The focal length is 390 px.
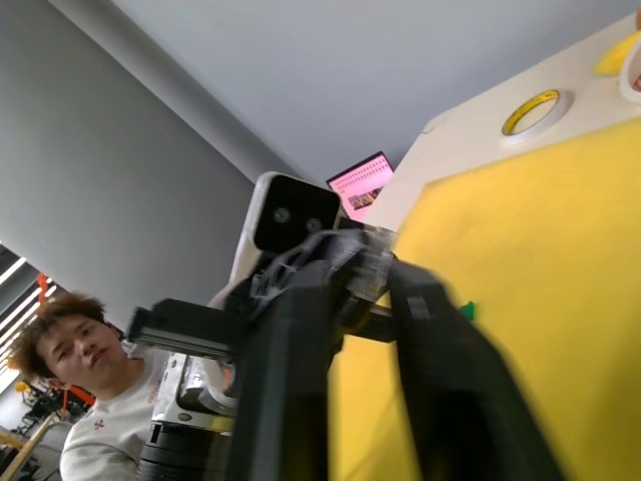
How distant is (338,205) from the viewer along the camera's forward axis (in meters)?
0.211

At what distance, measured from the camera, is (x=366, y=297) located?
99 mm

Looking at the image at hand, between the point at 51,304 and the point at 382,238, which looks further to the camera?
the point at 51,304

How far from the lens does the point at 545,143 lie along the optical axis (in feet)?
1.667

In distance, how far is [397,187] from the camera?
808 millimetres

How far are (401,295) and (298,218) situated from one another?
0.428 feet

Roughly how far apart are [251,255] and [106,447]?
2.653 ft

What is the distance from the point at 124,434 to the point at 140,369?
13.0 cm

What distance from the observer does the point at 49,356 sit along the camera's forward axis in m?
0.828

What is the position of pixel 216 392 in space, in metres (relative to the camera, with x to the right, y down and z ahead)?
(-0.046, 0.068, 0.177)

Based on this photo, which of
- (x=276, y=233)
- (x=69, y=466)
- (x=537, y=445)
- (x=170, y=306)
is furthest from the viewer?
(x=69, y=466)

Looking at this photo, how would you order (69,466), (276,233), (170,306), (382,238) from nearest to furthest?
(382,238) → (170,306) → (276,233) → (69,466)

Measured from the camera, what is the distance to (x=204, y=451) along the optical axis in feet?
0.842

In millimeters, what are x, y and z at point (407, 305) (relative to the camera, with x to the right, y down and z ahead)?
(17, 13, 78)

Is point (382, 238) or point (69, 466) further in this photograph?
point (69, 466)

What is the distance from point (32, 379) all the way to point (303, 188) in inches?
37.05

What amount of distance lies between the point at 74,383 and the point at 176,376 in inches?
29.43

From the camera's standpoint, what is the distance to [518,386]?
66 millimetres

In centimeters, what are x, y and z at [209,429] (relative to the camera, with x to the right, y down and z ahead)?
(-7.1, 12.4, 25.7)

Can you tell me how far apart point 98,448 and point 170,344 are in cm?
84.7

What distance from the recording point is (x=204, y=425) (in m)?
0.256

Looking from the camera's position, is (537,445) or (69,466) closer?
(537,445)

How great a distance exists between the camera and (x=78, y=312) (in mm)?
869
